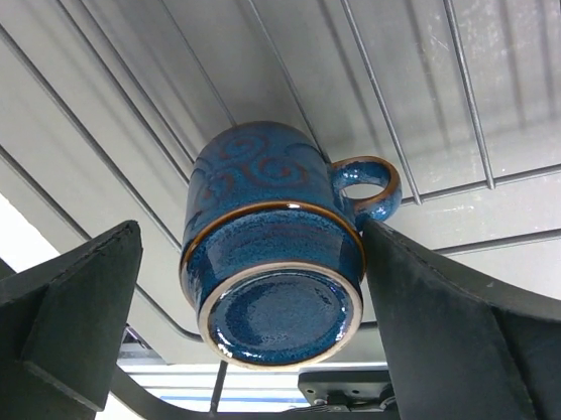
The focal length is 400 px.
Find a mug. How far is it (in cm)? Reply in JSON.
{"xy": [272, 264], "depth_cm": 11.2}
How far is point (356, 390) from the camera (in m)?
0.33
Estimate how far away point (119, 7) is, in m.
0.17
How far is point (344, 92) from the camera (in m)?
0.17
